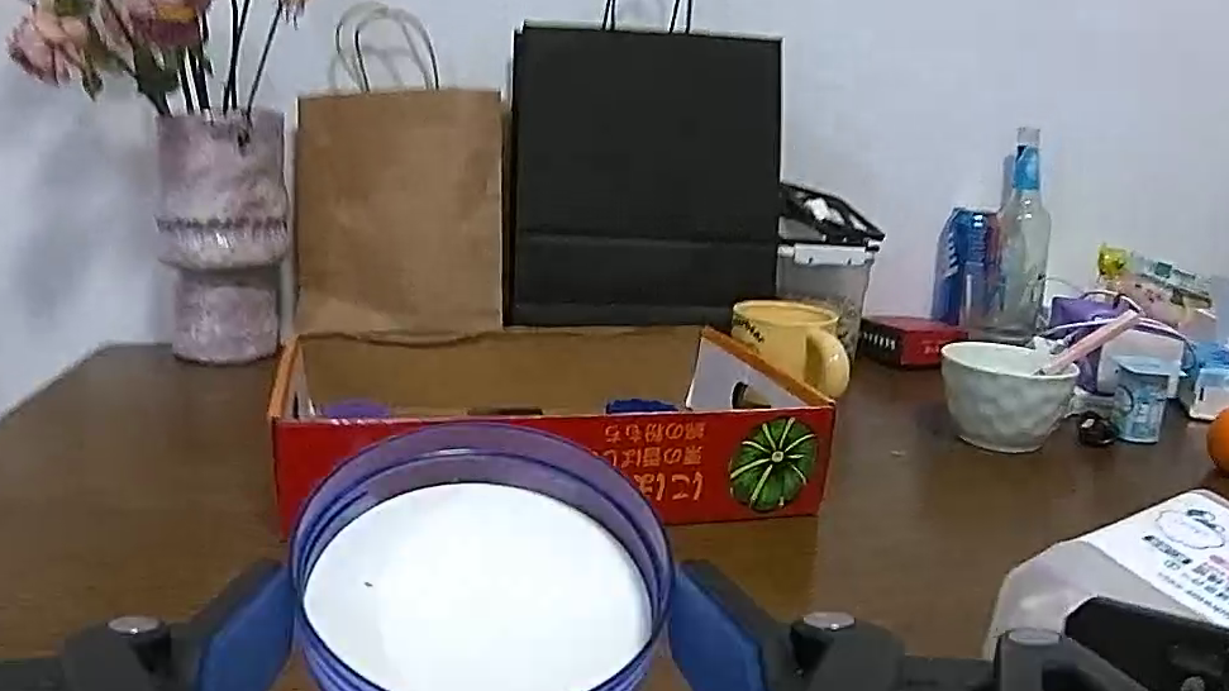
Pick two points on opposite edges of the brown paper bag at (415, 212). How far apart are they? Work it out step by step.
Actual size ≈ 20.5 cm
Edge pixels: (295, 212), (503, 212)
Size in the image = 503 - 295 = 208 px
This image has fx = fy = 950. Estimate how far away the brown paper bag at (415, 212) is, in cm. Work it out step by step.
Distance = focal length · actual size / size in the image = 950 · 20.5 / 208 = 93.6 cm
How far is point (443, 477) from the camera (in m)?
0.155
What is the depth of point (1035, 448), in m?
0.655
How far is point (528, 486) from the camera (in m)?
0.154
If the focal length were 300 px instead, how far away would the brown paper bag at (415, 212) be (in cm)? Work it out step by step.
Distance = focal length · actual size / size in the image = 300 · 20.5 / 208 = 29.6 cm
